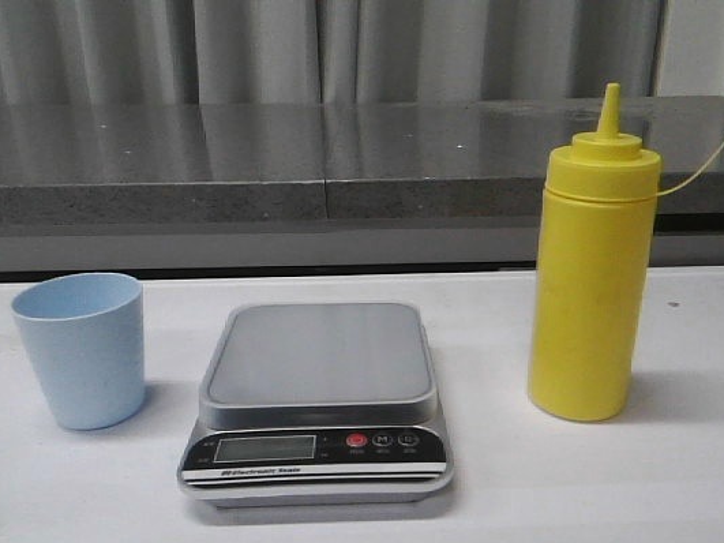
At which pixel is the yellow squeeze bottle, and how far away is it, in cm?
(601, 191), 36.9 cm
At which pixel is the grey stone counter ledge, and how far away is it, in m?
(229, 160), 1.243 m
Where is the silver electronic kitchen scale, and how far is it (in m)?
(276, 429), 0.385 m
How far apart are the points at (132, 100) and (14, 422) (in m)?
0.978
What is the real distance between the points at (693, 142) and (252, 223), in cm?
94.2
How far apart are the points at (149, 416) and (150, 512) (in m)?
0.098
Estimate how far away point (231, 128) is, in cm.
123.1
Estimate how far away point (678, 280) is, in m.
0.648
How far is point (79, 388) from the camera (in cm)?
40.6
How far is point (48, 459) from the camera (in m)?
0.399
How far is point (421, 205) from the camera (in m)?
0.639
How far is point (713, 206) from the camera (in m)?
0.640
